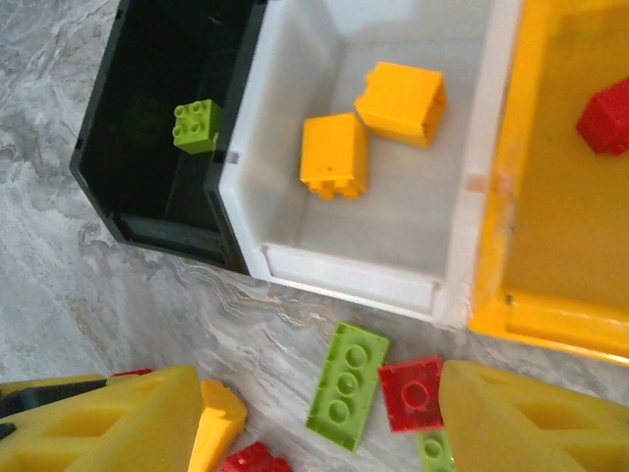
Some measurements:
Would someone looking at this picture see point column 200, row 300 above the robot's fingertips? Yes.
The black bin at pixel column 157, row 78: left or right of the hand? Pretty sure it's left.
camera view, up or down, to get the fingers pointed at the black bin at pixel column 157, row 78 Go up.
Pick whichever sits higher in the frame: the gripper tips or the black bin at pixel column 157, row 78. The black bin at pixel column 157, row 78 is higher in the frame.
